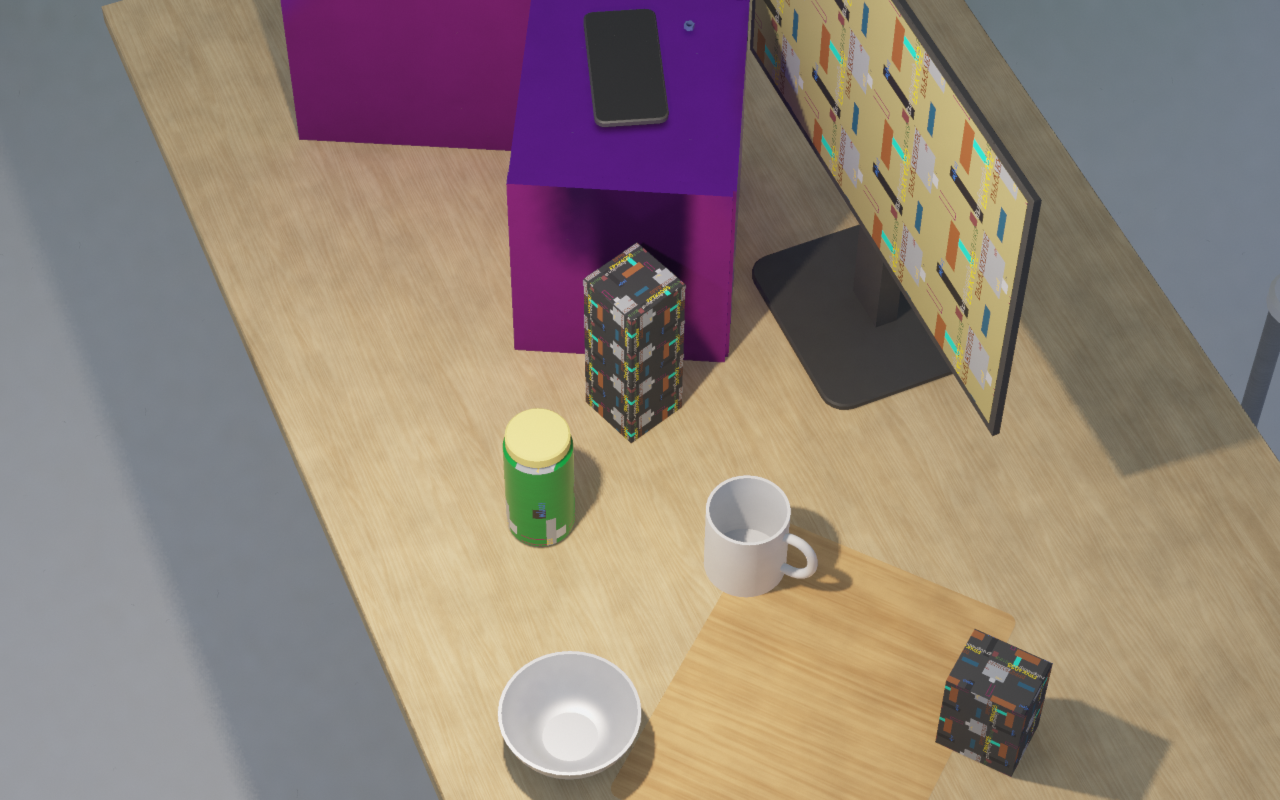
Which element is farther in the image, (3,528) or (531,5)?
(3,528)

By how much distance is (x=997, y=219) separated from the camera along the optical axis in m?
2.58

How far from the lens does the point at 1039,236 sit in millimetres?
3112

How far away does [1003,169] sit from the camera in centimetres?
253.4

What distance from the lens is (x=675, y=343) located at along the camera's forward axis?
2.87 meters

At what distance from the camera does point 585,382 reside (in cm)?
294.5

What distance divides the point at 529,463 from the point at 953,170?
0.49 m

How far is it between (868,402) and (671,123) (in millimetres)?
368

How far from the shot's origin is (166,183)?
166.84 inches

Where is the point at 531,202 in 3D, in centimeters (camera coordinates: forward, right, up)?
(282.0, -10.8, 19.6)

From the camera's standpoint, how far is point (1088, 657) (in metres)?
2.79

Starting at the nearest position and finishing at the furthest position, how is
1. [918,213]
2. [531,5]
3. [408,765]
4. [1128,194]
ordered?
[918,213]
[531,5]
[408,765]
[1128,194]

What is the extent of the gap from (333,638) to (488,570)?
0.96 m

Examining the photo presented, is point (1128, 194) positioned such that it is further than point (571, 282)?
Yes

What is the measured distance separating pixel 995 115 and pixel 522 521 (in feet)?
2.58

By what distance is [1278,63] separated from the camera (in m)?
4.40

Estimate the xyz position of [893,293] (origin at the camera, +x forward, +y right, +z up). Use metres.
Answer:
(2.987, 0.266, 0.112)
